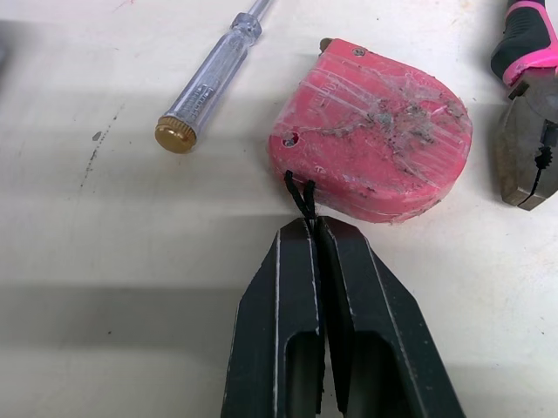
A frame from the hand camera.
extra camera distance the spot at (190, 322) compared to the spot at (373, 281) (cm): 2.5
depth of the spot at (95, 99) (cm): 13.2
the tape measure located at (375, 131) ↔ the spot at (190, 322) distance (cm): 7.5
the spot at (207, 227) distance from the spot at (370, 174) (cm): 5.1
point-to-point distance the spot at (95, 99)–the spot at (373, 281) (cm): 12.4
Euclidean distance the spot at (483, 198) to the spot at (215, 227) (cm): 8.9
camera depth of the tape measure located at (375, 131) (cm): 10.0
